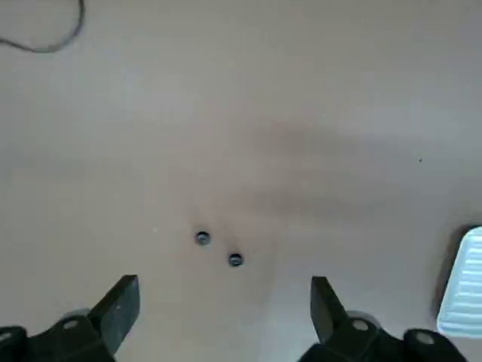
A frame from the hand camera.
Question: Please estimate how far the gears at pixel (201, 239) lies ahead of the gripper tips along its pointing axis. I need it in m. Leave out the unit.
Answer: 0.293

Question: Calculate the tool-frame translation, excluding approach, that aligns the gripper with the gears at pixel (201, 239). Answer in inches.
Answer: left by 2.4, then down by 2.8

